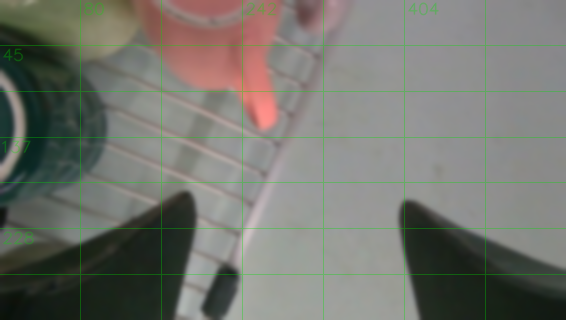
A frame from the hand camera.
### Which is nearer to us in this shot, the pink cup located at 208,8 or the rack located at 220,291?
the pink cup

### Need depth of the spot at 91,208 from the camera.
Its depth is about 0.295 meters.

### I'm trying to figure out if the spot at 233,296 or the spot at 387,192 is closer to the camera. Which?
the spot at 233,296

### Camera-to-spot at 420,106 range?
I'd estimate 0.341 meters.

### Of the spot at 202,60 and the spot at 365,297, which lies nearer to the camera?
The spot at 202,60 is nearer the lens.

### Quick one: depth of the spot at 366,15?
It's about 0.329 meters away.

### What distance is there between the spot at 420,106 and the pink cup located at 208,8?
Looks like 0.239 meters.

